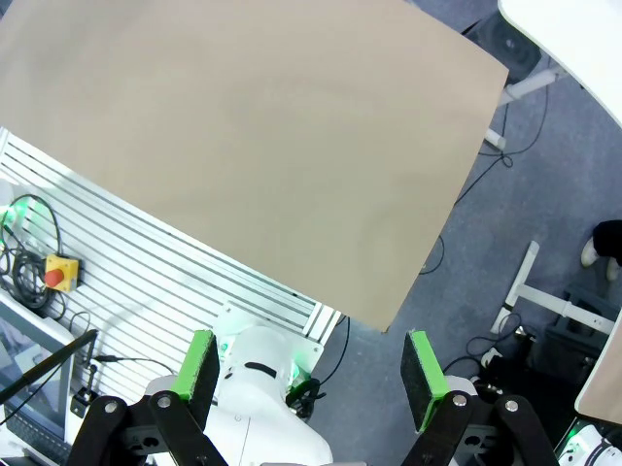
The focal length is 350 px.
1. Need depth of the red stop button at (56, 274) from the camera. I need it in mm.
Depth: 630 millimeters.
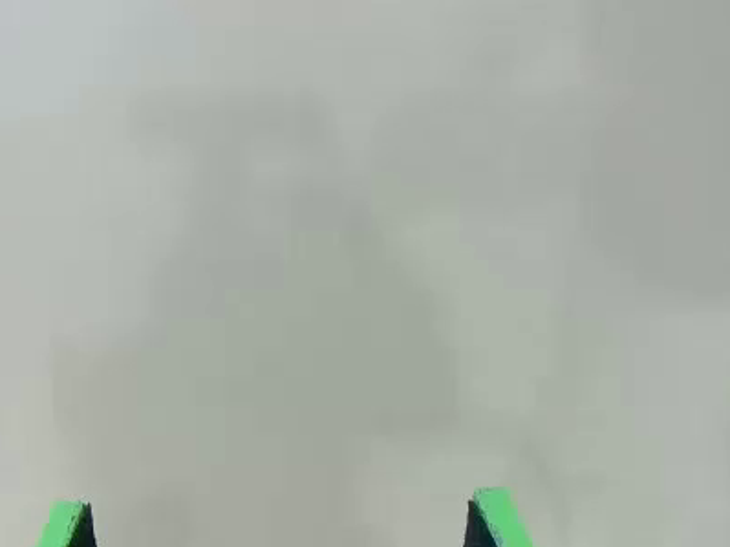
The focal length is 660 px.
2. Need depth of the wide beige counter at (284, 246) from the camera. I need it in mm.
Depth: 261 millimeters.
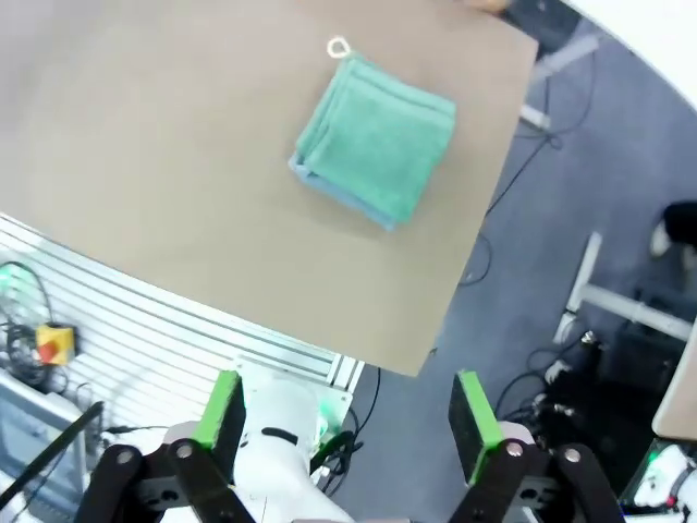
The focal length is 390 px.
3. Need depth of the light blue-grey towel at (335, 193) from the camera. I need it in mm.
Depth: 536 millimeters.
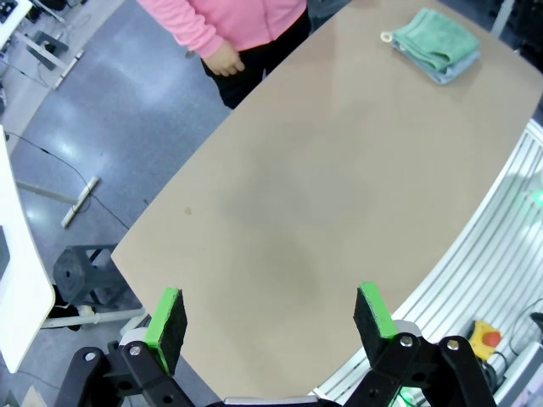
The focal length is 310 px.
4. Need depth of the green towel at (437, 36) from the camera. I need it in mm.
Depth: 633 millimeters.
